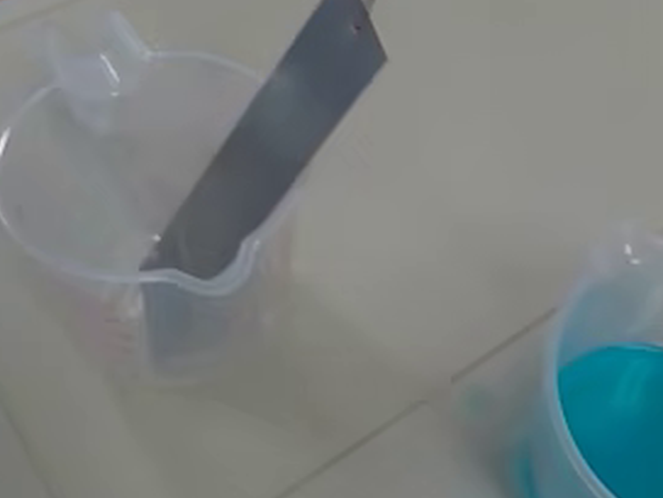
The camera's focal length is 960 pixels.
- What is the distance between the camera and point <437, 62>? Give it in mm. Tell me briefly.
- Looks like 430 mm.
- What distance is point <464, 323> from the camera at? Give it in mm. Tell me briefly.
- 358 mm, roughly.
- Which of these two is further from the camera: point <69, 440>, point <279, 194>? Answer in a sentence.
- Point <69, 440> is more distant.
